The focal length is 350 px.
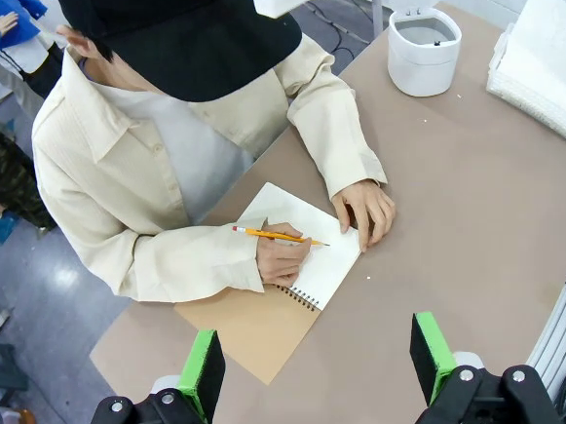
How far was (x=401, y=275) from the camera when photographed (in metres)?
0.522

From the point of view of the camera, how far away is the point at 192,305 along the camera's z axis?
1.842 feet

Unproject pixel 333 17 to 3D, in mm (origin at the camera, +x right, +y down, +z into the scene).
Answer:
(349, -1355, 2177)

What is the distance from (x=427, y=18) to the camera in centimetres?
59.1

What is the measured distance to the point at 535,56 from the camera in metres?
0.604

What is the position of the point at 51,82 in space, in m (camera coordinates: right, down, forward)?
(-1.101, -0.627, 1.344)

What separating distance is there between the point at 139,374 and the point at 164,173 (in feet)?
1.133

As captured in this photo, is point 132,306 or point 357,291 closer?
point 357,291

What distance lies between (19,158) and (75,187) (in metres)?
1.414

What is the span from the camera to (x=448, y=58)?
56.4 centimetres

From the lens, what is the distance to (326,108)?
0.594 meters

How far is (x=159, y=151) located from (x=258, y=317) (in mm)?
299

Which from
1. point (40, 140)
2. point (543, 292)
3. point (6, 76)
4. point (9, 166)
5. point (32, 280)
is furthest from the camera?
point (32, 280)

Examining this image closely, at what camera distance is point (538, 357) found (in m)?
0.524

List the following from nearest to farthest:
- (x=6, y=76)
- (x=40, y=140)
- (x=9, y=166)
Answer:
(x=40, y=140) → (x=6, y=76) → (x=9, y=166)

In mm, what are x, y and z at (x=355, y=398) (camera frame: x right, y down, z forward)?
(106, 271, 458)

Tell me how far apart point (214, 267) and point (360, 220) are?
22.8 cm

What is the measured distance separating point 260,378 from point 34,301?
1749mm

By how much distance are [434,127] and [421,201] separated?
0.538ft

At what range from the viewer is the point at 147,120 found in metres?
0.478

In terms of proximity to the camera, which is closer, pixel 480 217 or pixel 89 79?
pixel 89 79

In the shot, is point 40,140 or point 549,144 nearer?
point 40,140

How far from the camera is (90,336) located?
4.738 feet
